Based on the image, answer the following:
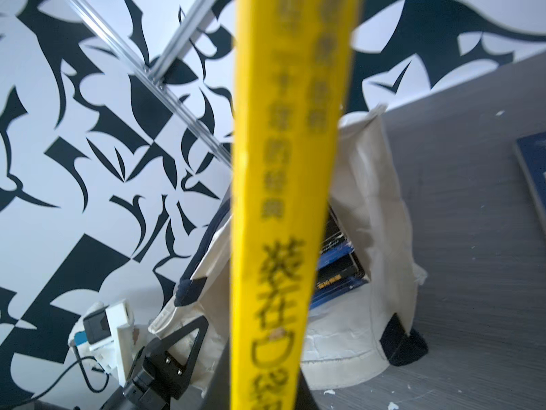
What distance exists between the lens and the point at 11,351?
473 millimetres

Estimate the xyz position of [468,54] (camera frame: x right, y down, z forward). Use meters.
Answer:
(0.359, -0.259, 0.447)

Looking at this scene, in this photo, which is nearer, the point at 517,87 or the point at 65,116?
the point at 517,87

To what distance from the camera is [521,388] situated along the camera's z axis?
220mm

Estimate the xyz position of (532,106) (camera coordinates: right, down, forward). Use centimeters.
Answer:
(36.9, -13.1, 35.1)

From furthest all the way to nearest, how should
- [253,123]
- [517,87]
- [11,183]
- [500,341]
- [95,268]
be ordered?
[95,268] > [11,183] > [517,87] > [500,341] > [253,123]

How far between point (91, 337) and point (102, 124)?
1.924ft

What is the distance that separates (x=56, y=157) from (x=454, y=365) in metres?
0.848

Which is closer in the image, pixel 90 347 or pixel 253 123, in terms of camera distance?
pixel 253 123

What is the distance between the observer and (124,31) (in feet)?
2.127

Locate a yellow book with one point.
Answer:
[281, 178]

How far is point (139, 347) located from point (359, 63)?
0.639m

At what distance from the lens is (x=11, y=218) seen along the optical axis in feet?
1.601

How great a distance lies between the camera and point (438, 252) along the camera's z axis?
32.1cm

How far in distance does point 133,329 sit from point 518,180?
0.528 meters

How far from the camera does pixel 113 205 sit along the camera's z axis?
0.635 metres

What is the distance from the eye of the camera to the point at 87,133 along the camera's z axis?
1.986 ft

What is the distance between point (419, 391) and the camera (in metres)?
0.258
